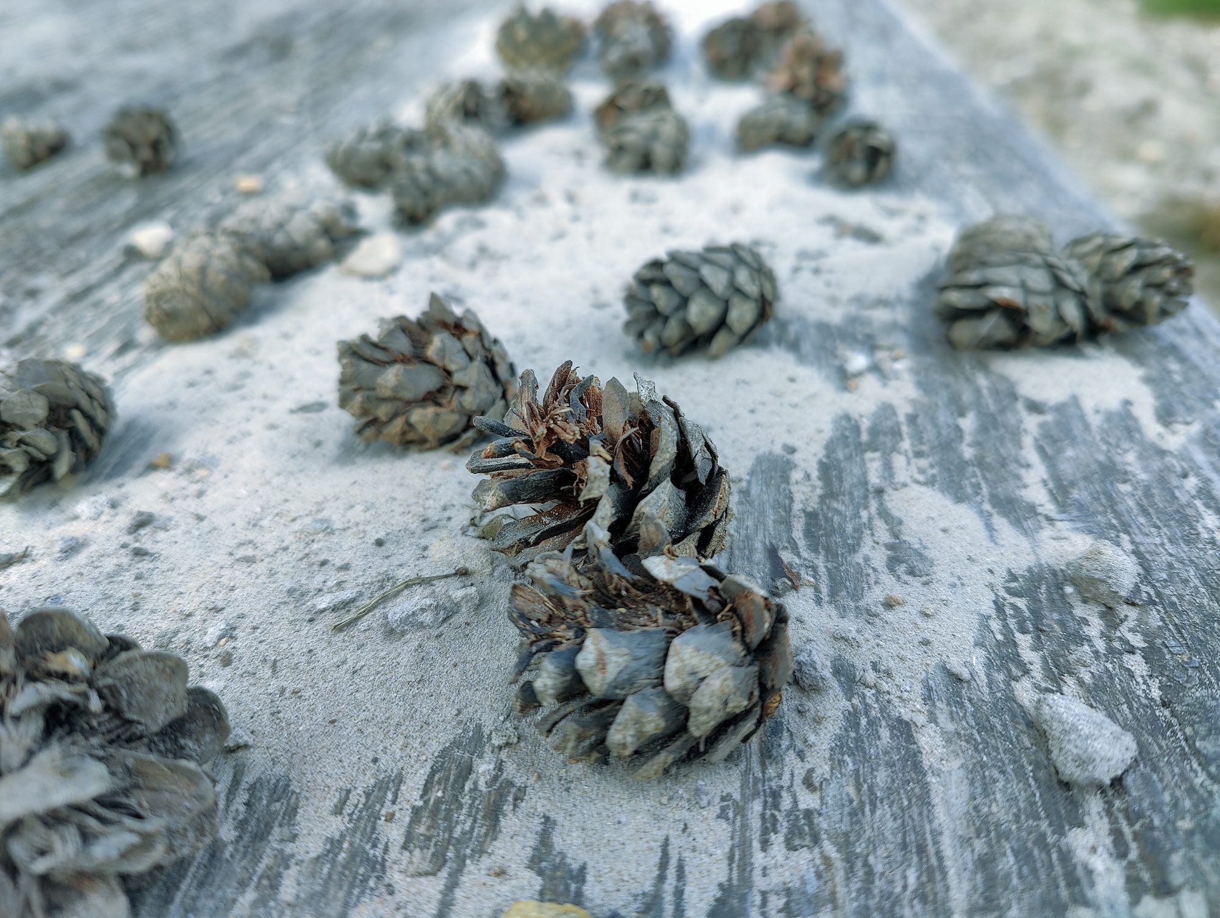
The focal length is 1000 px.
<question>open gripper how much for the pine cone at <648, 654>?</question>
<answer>2.6 centimetres</answer>
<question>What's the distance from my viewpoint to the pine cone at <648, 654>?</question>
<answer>10.3 centimetres</answer>
